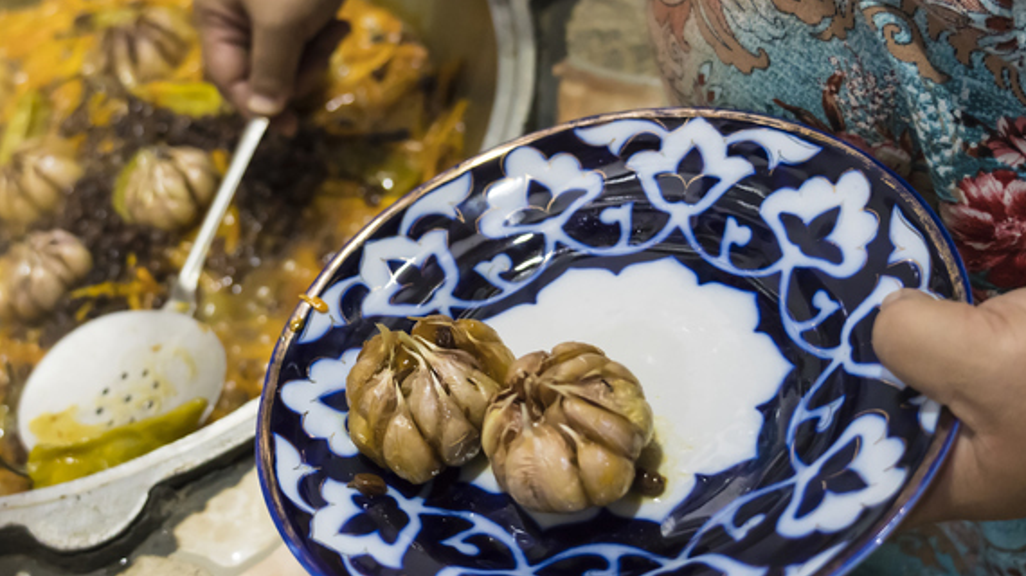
[request] Tell me how far it is between the metal ladle at [139, 341] and the blue and white ceramic plate at [706, 353]. Measure in cm.
[reply] About 33 centimeters apart.
[request] Nearer to camera: the metal ladle at [139, 341], or the blue and white ceramic plate at [706, 353]?
[reply] The blue and white ceramic plate sits closer.
